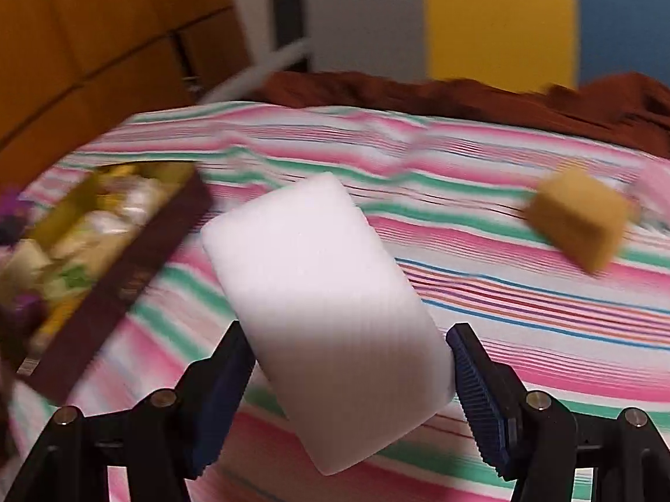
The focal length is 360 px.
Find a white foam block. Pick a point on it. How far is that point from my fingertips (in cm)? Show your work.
Where the fingertips would meet: at (352, 331), depth ~ 12.9 cm
White foam block: at (323, 303), depth ~ 10.7 cm
Ahead = object depth - fingertip depth = 10.7 - 12.9 = -2.2 cm
Right of the fingertips ~ -0.9 cm
Down from the fingertips ~ -1.5 cm
Straight-line distance = sqrt(ahead**2 + right**2 + down**2) = sqrt((-2.2)**2 + (-0.9)**2 + (-1.5)**2) = 2.8 cm
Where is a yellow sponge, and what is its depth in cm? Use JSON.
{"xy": [579, 216], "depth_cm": 19.9}
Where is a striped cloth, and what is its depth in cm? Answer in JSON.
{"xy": [614, 349], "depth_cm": 16.3}
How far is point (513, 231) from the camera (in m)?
0.25
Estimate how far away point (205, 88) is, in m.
1.17
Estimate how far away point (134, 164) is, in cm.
38.0
